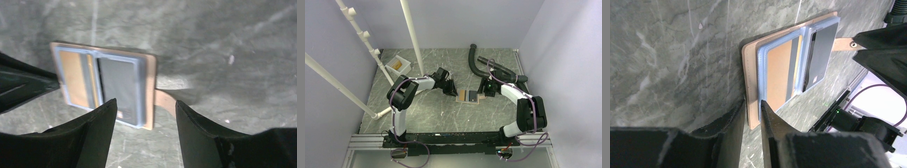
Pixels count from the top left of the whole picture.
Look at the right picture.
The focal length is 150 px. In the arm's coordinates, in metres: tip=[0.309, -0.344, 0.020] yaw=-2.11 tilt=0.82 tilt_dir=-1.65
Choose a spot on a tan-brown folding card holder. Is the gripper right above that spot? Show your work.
Tan-brown folding card holder: pixel (750, 77)
Going straight down, the gripper lands at: (750, 101)
Gap right in the picture ~ -0.001 m
Gap up in the picture ~ 0.029 m
Picture right, in the arm's axes = (cos(yaw), sin(yaw)) = (cos(-2.11), sin(-2.11)) = (-0.513, -0.858)
Picture up, in the arm's axes = (-sin(yaw), cos(yaw)) = (0.858, -0.513)
Move = gap right * picture right + gap up * picture up = -0.001 * (-0.513, -0.858) + 0.029 * (0.858, -0.513) = (0.025, -0.014) m
New position = tip + move = (0.309, -0.344) + (0.025, -0.014) = (0.334, -0.358) m
Distance to move = sqrt(0.025**2 + (-0.014)**2) = 0.029 m
Lined up (within 0.02 m)? 0.029 >= 0.02, so no
